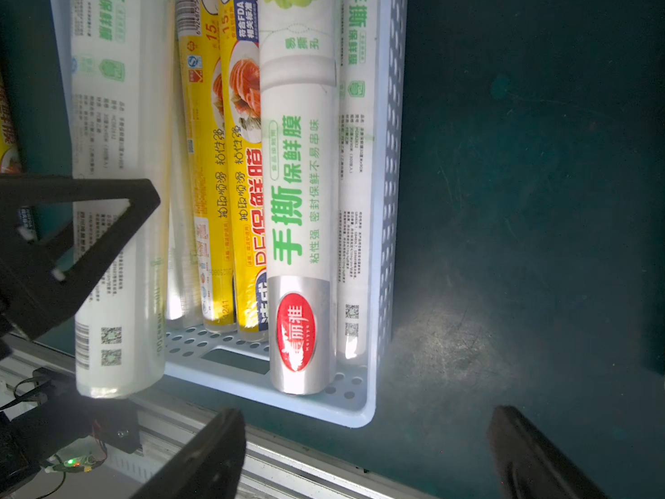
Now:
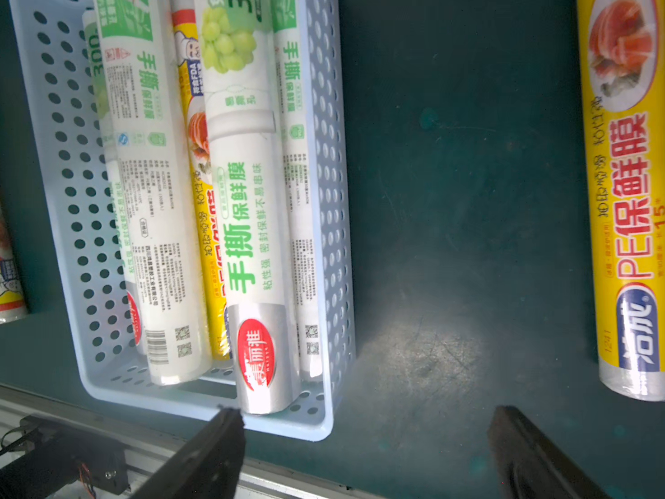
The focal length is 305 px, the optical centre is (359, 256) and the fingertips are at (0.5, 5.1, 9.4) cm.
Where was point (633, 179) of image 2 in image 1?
out of view
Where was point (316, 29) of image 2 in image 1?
out of view
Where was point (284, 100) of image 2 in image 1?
[345, 51]
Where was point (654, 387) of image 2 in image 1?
out of view
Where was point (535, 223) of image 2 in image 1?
[610, 216]
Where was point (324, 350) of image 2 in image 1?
[372, 334]
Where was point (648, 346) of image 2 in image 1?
out of view
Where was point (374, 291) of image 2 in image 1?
[416, 274]
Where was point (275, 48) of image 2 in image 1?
out of view
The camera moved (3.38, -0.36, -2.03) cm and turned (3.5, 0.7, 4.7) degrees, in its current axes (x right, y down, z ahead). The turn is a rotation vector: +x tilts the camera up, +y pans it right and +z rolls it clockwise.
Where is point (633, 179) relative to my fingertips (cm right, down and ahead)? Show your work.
Match in image 1: out of view, so can't triangulate
Depth ≈ 18.0 cm
Right of the camera ≈ 16.2 cm
Down from the camera ≈ -4.2 cm
From the fingertips = (right, down, depth) - fingertips = (16.2, -4.2, 18.0) - (0.5, 5.1, 9.4) = (15.7, -9.3, 8.6) cm
Between the fingers? no
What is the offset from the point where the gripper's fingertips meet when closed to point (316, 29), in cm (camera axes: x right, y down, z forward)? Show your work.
Match in image 1: out of view, so can't triangulate
Depth ≈ 20.7 cm
Right of the camera ≈ -3.0 cm
Down from the camera ≈ -14.4 cm
From the fingertips = (right, down, depth) - fingertips = (-3.0, -14.4, 20.7) - (0.5, 5.1, 9.4) = (-3.5, -19.5, 11.3) cm
Between the fingers? no
